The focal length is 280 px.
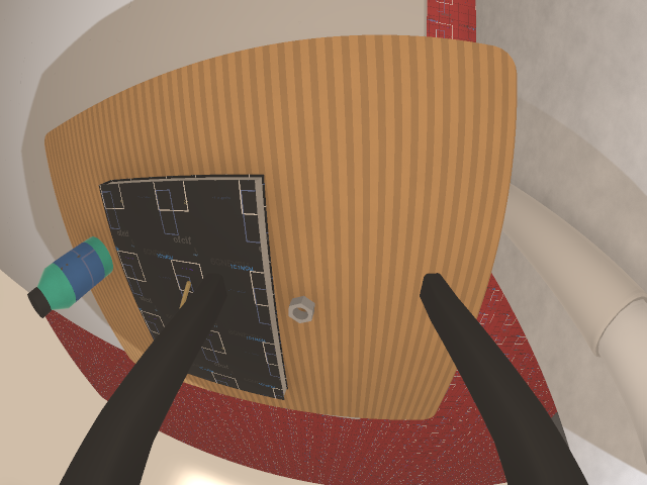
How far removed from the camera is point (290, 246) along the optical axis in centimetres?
20.0

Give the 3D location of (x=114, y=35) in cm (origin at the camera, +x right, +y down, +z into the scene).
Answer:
(-18.0, -17.8, 14.0)

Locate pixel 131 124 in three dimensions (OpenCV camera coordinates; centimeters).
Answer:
(-16.0, -9.8, 17.6)

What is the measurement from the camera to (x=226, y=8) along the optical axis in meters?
0.128

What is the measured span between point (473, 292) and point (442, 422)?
2219 millimetres

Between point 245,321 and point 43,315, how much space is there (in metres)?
0.218

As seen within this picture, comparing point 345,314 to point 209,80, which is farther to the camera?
point 345,314

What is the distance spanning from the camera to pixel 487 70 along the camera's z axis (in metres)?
0.122

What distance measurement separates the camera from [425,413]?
27.5cm

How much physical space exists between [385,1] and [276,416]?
255.5cm

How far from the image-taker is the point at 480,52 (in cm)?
11.7

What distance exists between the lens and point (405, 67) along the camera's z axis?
132mm

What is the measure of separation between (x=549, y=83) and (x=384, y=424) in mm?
2289

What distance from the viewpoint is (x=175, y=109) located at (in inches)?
6.54

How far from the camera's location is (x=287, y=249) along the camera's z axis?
0.661 feet

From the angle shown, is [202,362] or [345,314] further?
[202,362]

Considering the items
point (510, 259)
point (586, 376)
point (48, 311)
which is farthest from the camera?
point (510, 259)
